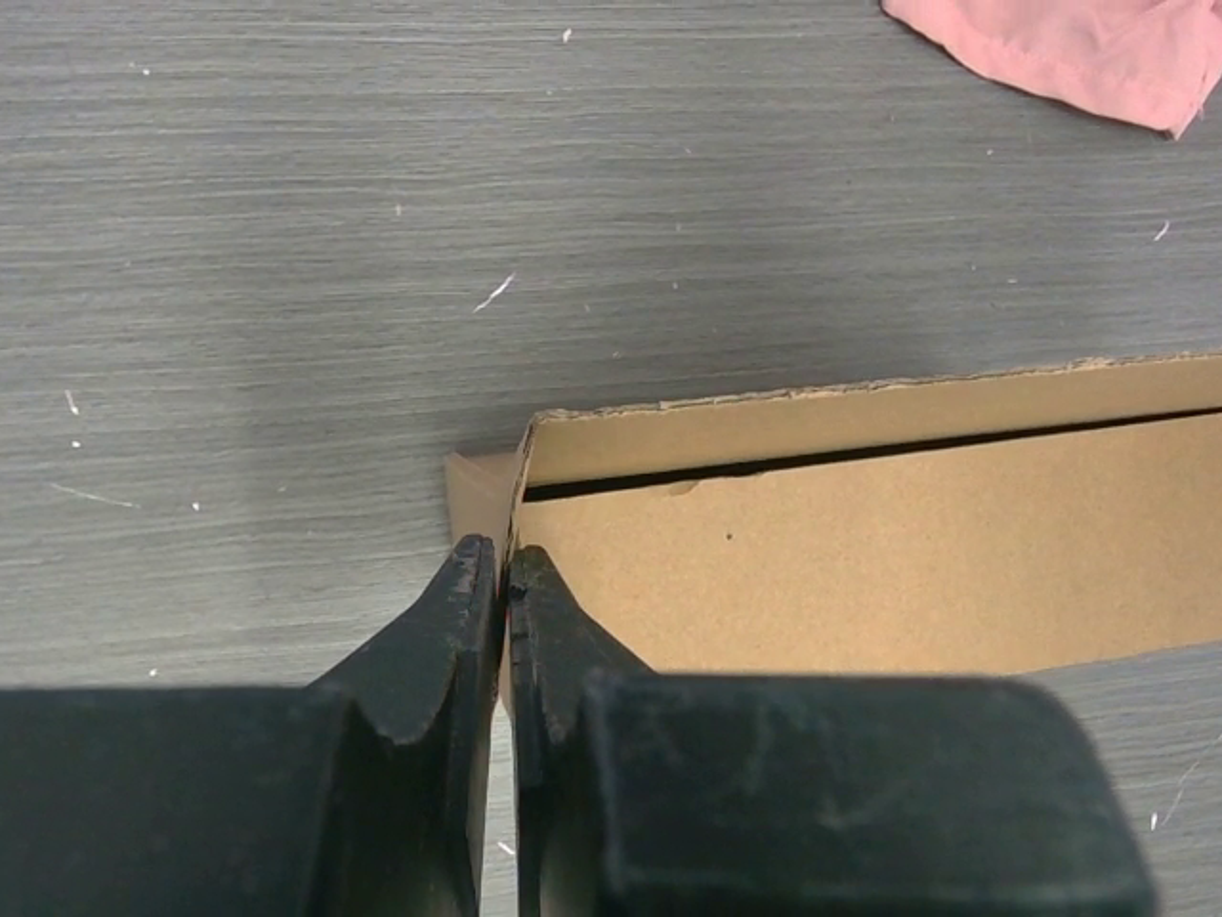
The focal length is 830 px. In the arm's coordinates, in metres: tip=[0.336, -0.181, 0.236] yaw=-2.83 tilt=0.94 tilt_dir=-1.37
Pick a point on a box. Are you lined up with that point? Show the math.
Box: at (1032, 520)
Going straight down, the gripper lands at: (428, 533)
Error right in the picture ≈ 0.135 m
Error up in the picture ≈ 0.007 m
Picture right, in the arm's axes = (cos(yaw), sin(yaw)) = (cos(-2.83), sin(-2.83)) = (-0.952, -0.307)
Picture up, in the arm's axes = (-sin(yaw), cos(yaw)) = (0.307, -0.952)
Move = error right * picture right + error up * picture up = 0.135 * (-0.952, -0.307) + 0.007 * (0.307, -0.952) = (-0.126, -0.048) m
Target = tip + move = (0.336, -0.181) + (-0.126, -0.048) = (0.210, -0.229) m
Length of the move = sqrt((-0.126)^2 + (-0.048)^2) = 0.135 m
Lined up (within 0.02 m)? 0.135 >= 0.02, so no
